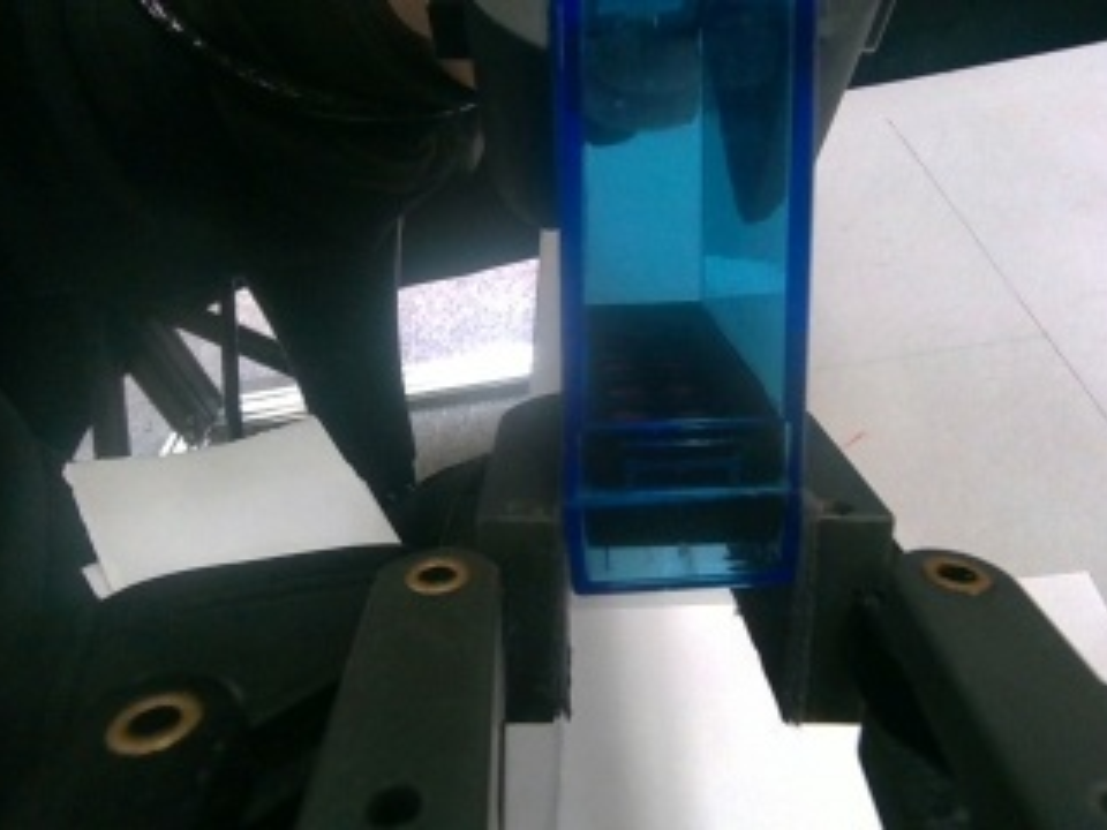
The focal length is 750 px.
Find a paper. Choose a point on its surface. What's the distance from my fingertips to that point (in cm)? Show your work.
Where the fingertips would meet: at (642, 471), depth ≈ 11.2 cm
Paper: at (250, 499), depth ≈ 29.0 cm
Forward = object depth − fingertip depth = 29.0 − 11.2 = 17.8 cm
Right of the fingertips ≈ -13.7 cm
Down from the fingertips ≈ 2.4 cm
Distance = √(forward² + right² + down²) = √(17.8² + (-13.7)² + 2.4²) = 22.6 cm
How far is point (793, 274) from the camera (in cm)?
7.4
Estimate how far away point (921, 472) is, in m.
0.242
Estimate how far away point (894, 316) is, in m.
0.298
